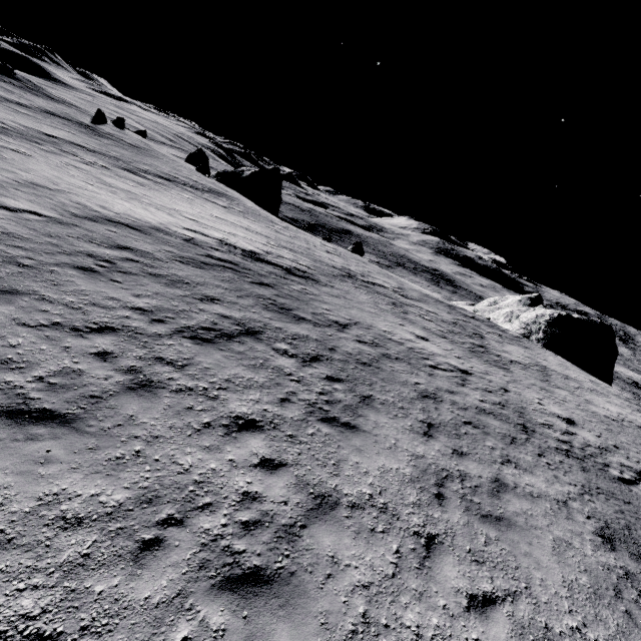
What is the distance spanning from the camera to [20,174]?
14297 millimetres

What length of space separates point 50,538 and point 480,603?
6385 millimetres

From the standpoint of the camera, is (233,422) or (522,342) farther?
(522,342)

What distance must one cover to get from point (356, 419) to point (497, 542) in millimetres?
3848

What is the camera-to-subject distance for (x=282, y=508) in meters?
5.34

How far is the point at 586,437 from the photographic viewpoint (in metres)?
14.6

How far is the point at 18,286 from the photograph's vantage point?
7512 millimetres

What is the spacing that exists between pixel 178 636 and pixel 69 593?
4.13 feet

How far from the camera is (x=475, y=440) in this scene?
10164mm

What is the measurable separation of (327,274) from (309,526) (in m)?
18.0

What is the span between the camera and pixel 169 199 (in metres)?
22.4

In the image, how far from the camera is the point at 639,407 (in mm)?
25703

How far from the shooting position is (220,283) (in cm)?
1280

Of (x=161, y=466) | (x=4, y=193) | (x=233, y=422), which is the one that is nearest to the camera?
(x=161, y=466)

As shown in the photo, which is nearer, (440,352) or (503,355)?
(440,352)

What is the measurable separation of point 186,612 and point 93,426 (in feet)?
10.2

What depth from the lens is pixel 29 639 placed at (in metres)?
3.05

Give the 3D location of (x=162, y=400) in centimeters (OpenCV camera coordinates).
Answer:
(-311, 157, 632)

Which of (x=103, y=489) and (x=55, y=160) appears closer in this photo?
(x=103, y=489)

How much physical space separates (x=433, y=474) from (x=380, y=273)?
986 inches

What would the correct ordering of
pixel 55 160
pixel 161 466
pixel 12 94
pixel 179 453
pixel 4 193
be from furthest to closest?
pixel 12 94
pixel 55 160
pixel 4 193
pixel 179 453
pixel 161 466

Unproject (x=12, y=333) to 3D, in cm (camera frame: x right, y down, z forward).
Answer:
(-599, 24, 623)

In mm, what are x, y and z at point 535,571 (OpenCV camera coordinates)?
(4299, 5021, 6414)
